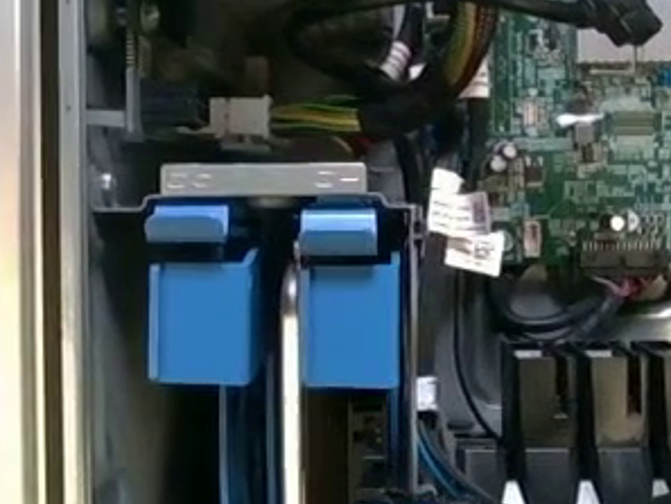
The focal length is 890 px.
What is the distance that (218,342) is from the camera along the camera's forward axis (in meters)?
0.194

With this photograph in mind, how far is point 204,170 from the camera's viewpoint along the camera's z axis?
191mm

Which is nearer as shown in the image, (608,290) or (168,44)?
(168,44)

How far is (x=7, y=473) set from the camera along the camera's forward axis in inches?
14.45

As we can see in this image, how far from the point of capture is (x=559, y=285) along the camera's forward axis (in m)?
0.325

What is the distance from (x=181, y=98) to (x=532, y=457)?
13.8 cm

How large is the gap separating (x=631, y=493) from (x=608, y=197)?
114 mm

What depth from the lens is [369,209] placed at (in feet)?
0.632

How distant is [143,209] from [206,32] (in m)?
0.067

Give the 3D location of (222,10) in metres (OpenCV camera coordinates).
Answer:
(-0.032, -0.069, 0.250)

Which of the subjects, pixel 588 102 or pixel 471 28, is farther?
pixel 588 102

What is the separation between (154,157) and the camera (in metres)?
0.218

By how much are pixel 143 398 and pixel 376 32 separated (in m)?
0.156

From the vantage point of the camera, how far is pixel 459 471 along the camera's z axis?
0.241 meters

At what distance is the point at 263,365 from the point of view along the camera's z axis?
0.206 meters

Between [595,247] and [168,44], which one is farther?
[595,247]

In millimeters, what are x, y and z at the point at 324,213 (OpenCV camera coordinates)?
(-2, -8, 192)
